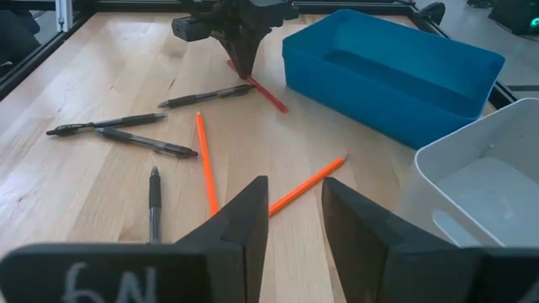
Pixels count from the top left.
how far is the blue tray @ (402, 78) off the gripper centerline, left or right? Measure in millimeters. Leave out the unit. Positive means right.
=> 209
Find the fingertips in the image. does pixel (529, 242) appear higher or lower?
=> lower
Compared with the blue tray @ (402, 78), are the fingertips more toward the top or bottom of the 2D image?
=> bottom
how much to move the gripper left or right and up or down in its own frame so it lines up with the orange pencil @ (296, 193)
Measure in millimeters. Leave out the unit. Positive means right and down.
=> [18, 86]
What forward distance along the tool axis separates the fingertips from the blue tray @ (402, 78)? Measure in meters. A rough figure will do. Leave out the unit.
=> 0.36
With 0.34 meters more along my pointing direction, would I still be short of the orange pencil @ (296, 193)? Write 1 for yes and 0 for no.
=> 0
